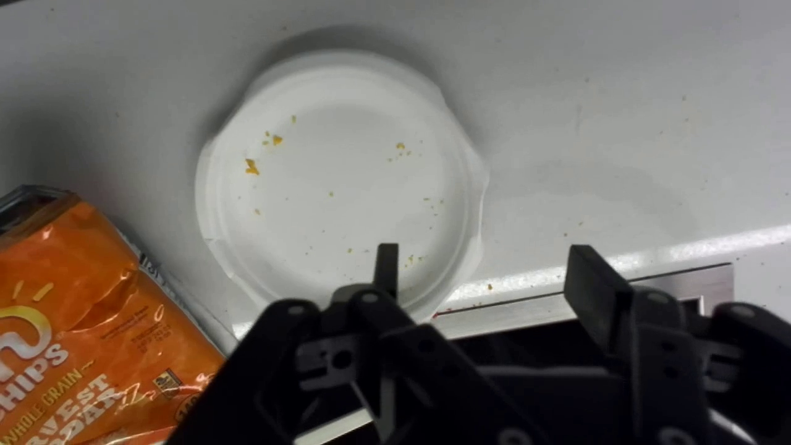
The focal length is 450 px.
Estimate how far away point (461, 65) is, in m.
0.215
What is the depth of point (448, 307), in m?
0.258
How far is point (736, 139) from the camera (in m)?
0.220
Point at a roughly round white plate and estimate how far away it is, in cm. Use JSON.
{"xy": [342, 170], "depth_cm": 23.3}
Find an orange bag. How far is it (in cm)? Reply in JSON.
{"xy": [111, 362], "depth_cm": 22.3}
